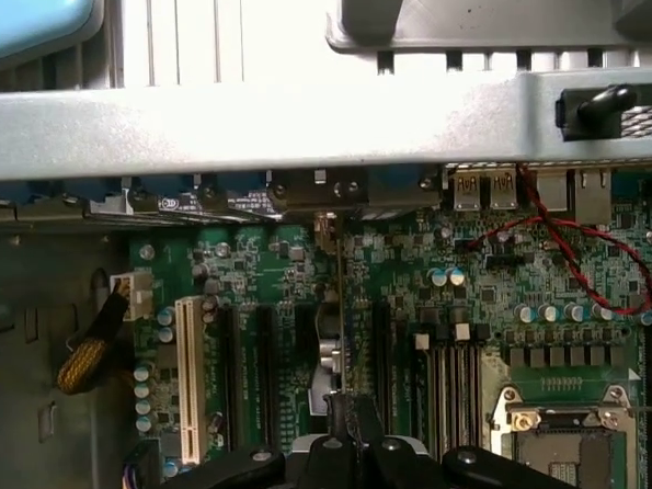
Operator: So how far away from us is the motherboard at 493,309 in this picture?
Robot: 9.1 inches
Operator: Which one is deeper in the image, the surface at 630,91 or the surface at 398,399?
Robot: the surface at 398,399
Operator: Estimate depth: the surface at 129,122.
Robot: 3.2 inches
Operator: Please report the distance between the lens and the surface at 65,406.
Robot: 7.4 inches
